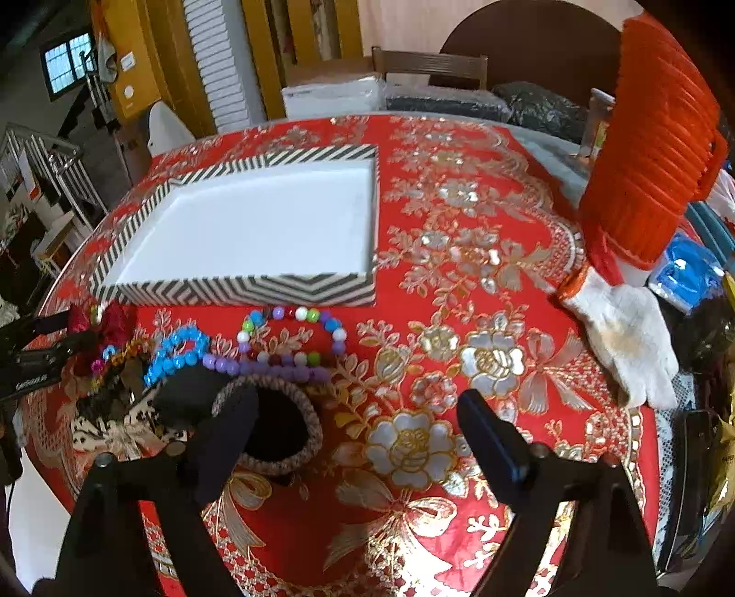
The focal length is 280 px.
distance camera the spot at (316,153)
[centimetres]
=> ~32 cm
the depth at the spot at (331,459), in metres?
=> ~0.15 m
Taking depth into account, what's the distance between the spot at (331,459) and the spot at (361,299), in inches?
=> ~4 in
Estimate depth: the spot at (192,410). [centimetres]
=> ~14 cm
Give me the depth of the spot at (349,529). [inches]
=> ~5 in
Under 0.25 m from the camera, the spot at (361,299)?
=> Yes
